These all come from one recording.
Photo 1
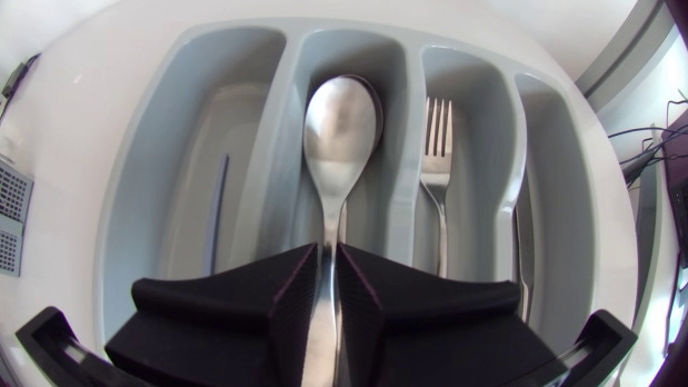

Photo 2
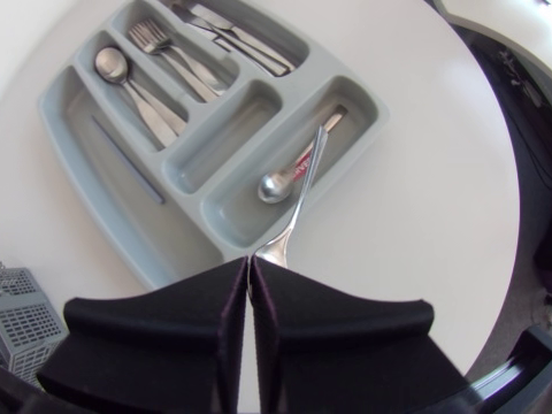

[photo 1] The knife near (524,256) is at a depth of 138 mm.
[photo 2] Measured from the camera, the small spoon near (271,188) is 242 mm away.
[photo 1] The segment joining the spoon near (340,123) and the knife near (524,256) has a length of 150 mm.
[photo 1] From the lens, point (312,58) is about 130 mm away.
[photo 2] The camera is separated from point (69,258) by 267 mm.
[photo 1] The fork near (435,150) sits 152 mm from the camera.
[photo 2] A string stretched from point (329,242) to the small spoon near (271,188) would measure 75 mm.
